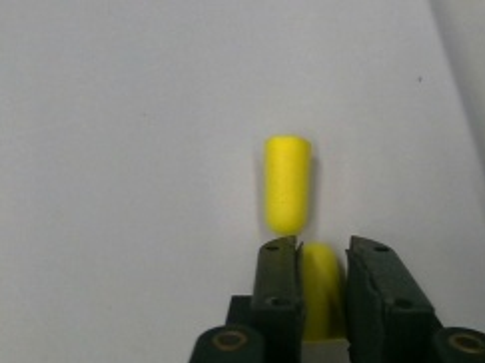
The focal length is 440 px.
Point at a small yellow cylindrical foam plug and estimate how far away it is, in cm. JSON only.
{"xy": [286, 148], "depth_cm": 10.9}
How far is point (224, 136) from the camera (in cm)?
12.4
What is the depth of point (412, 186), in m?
0.12
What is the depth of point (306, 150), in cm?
11.1
